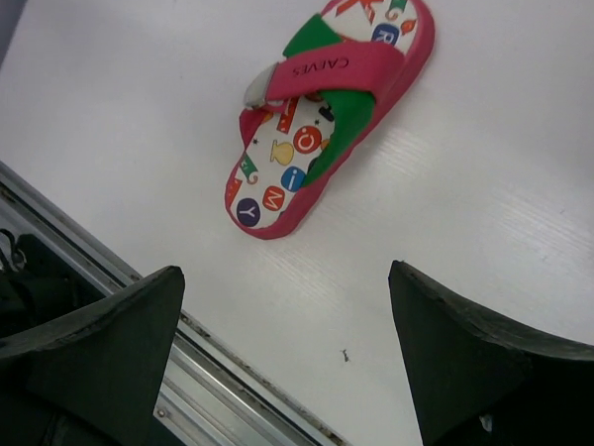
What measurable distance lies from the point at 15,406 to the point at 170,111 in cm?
40.7

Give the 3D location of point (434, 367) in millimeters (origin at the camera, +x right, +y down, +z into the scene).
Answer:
(35, 37, 101)

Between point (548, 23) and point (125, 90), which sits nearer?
point (548, 23)

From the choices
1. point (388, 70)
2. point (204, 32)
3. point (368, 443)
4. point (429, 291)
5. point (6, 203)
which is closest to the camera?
point (429, 291)

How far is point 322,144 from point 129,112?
0.245 m

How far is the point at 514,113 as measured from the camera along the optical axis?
12.82 inches

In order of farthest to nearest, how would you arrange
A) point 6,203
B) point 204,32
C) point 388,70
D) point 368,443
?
point 6,203
point 204,32
point 368,443
point 388,70

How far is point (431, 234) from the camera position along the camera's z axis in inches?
13.75

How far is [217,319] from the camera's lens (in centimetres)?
41.9

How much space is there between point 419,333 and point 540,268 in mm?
270

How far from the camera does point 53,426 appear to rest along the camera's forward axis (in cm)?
7.1

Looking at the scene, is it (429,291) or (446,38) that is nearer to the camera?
(429,291)

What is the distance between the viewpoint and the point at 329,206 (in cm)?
37.7

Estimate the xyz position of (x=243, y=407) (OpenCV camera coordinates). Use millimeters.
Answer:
(-57, 196, 414)

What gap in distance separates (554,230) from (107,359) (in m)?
0.346

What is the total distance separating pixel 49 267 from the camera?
484mm

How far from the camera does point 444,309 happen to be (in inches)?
3.75

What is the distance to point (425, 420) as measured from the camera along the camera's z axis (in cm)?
10.9

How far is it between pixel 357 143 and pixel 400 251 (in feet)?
0.346

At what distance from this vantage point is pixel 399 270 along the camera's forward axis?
136mm

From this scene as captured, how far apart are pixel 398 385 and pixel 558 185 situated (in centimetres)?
22.3

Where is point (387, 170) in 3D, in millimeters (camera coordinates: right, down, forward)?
(83, -48, 359)
